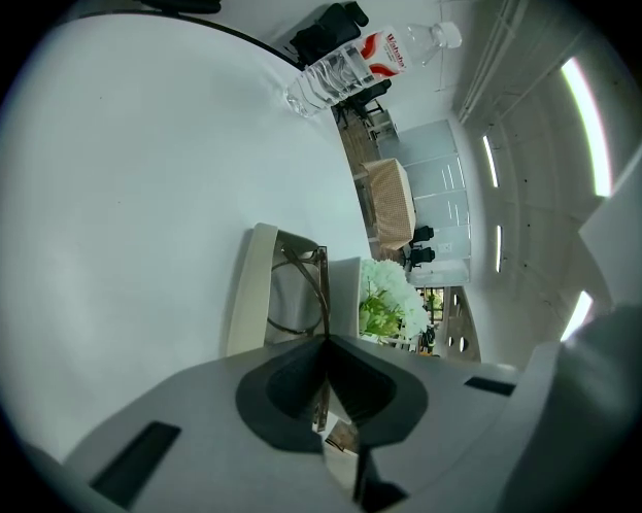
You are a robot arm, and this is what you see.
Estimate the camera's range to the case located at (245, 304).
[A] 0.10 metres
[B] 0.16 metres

[A] 0.10 metres

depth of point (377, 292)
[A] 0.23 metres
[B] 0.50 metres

[A] 0.23 metres

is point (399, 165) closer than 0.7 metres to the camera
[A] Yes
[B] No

[B] No

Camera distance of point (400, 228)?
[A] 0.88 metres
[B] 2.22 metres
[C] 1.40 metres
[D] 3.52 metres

[C] 1.40 metres

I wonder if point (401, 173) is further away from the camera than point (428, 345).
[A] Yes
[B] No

[B] No

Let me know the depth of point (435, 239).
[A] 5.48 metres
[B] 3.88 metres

[B] 3.88 metres

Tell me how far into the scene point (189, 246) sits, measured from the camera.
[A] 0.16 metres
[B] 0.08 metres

[B] 0.08 metres

